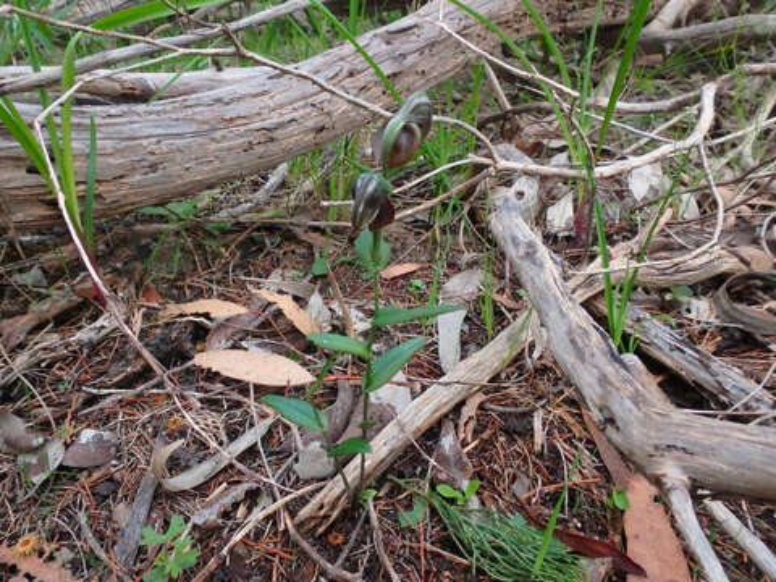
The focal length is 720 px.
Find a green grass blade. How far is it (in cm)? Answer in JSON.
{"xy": [68, 136], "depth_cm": 45.2}
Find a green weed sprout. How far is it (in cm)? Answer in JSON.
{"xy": [372, 265], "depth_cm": 33.9}
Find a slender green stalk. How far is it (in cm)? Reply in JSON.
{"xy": [369, 341], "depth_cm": 33.6}
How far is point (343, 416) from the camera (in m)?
0.442
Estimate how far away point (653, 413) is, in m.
0.319
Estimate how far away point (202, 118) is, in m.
0.517
